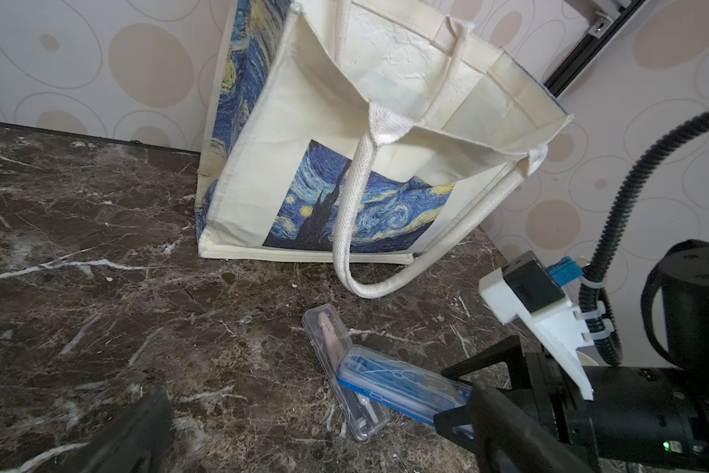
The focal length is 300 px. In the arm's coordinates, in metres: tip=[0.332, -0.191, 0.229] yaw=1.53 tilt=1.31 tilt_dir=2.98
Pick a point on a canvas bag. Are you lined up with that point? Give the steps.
Canvas bag: pixel (323, 174)
Spot straight below the gripper: below the picture
Offset right in the picture ≈ 0.026 m
Offset up in the picture ≈ 0.205 m
Picture right, in the arm's axes = (cos(yaw), sin(yaw)) = (cos(1.53), sin(1.53)) = (0.041, 0.999)
Picture up, in the arm's axes = (-sin(yaw), cos(yaw)) = (-0.999, 0.041)
Move = offset right × picture right + offset up × picture up = 0.026 × (0.041, 0.999) + 0.205 × (-0.999, 0.041) = (-0.204, 0.034) m
Target = tip + move = (0.332, -0.191) + (-0.204, 0.034) = (0.128, -0.157) m
Length of the move = √((-0.204)² + 0.034²) = 0.207 m
Lined up (within 0.02 m)? 0.207 ≥ 0.02, so no
